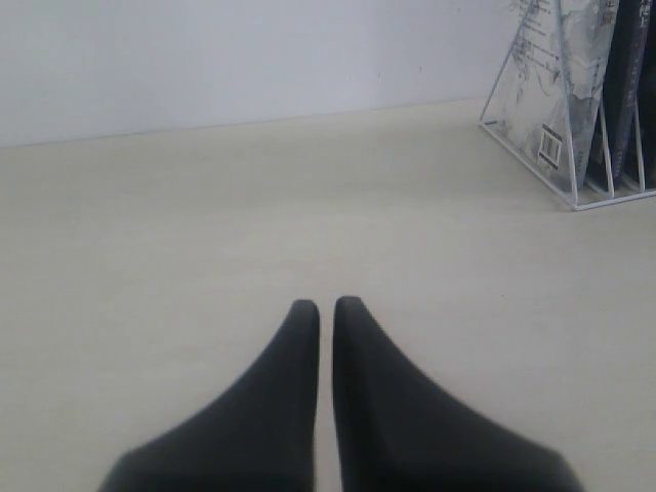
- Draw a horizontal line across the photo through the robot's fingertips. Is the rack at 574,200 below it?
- No.
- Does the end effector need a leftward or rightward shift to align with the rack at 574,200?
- The rack at 574,200? right.
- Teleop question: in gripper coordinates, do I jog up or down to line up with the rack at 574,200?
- You'd move down.
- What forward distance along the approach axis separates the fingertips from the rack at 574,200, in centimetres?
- Approx. 34 cm.
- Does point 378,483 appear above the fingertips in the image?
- No.
